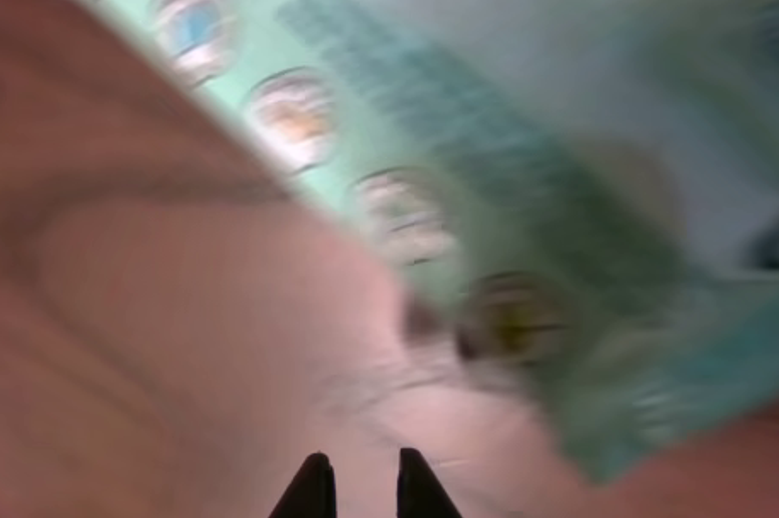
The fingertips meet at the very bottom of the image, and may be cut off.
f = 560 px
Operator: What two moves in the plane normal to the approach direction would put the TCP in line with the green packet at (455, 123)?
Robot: right: 0.6 inches, then up: 2.3 inches
